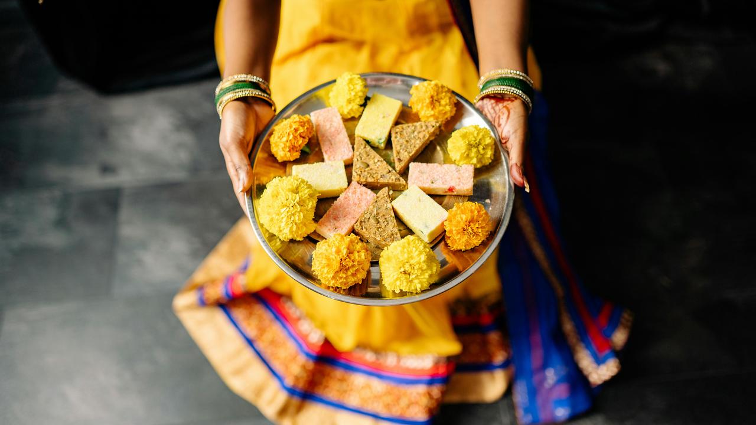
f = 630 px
**length the sweet cut in square located at (442,178) please
Report lengths in cm.**
7.0

**How long is the gold bangle located at (243,94) at its longest point in cm?**
6.1

**Roughly how long would you say the green glass bangle located at (510,84) is in cm?**
5.9

**Tell me how long the triangular brown sweet located at (378,222) is, end to end. Report lengths in cm.**
6.2

**need width of the round metal tray located at (434,152)
Report lengths in cm.**
29.3

**Tell me how far into the scene the triangular brown sweet located at (378,222) sits, measured from the camera. Report lengths in cm.**
68.9

**How wide is the triangular brown sweet located at (378,222) from the gripper's point of view in cm?**
4.2

**Any idea how wide the sweet cut in square located at (442,178) is in cm?**
3.4

